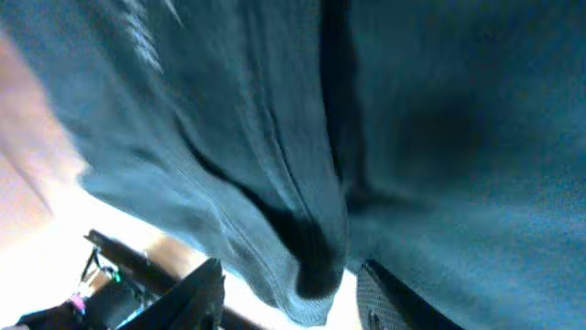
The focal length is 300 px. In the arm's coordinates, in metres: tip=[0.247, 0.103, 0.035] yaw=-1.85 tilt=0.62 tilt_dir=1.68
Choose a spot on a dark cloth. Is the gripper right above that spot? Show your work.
Dark cloth: at (422, 178)
Going straight down, the gripper lands at: (341, 204)
Offset right in the image ≈ 0.025 m
Offset up in the image ≈ 0.023 m
Image right, in the arm's axes = (cos(yaw), sin(yaw)) = (cos(-1.85), sin(-1.85)) = (-0.276, -0.961)
Image up, in the arm's axes = (-sin(yaw), cos(yaw)) = (0.961, -0.276)
Move = offset right · image right + offset up · image up = 0.025 · (-0.276, -0.961) + 0.023 · (0.961, -0.276) = (0.015, -0.030) m
Goal = tip + move = (0.247, 0.103) + (0.015, -0.030) = (0.262, 0.073) m
Distance to move = √(0.015² + (-0.030)²) = 0.034 m
Lined up (within 0.02 m)? 0.034 ≥ 0.02, so no
